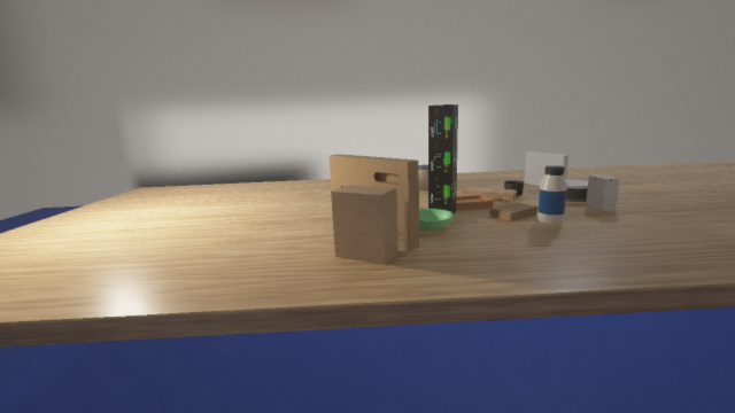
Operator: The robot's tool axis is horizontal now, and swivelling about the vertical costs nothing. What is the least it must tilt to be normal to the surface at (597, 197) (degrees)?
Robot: Approximately 1°
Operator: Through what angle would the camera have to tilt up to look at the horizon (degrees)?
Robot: Approximately 14°
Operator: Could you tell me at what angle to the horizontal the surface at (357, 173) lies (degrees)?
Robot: Approximately 90°
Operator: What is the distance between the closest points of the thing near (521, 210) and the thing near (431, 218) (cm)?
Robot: Approximately 9.0 cm
